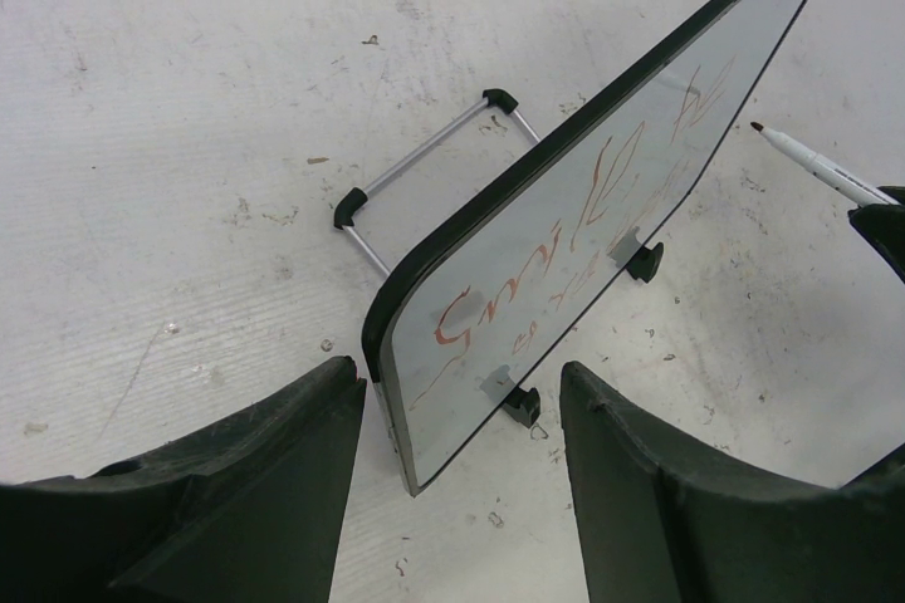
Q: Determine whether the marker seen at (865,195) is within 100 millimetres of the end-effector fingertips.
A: No
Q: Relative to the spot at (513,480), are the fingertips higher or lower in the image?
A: Higher
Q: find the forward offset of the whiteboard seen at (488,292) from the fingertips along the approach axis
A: 23 millimetres
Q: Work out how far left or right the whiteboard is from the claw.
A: 8 millimetres right
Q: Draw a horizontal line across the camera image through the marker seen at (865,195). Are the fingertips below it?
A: Yes
